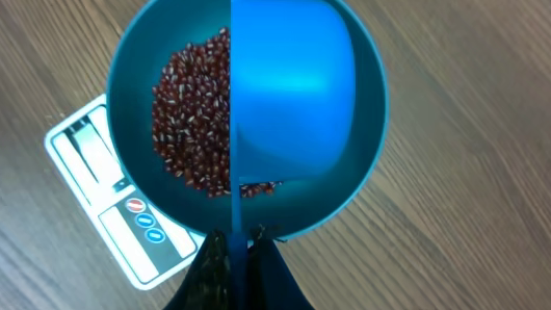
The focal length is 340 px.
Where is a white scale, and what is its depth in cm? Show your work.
Position in the image: (153, 247)
Endpoints: (69, 117), (175, 272)
Apparent size = sqrt((175 - 69)^2 + (272 - 117)^2) = 188 px
Real size ≈ 15.2 cm
Depth = focal length * real size / apparent size = 340 * 15.2 / 188 = 27.5 cm
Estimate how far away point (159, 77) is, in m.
0.248
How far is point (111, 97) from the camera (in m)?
0.197
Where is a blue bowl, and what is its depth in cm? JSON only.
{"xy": [181, 18], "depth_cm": 22.9}
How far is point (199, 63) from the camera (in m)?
0.246
